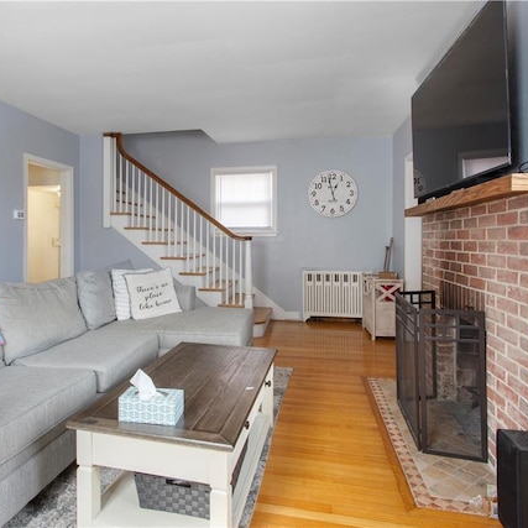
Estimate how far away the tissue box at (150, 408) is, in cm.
136.2
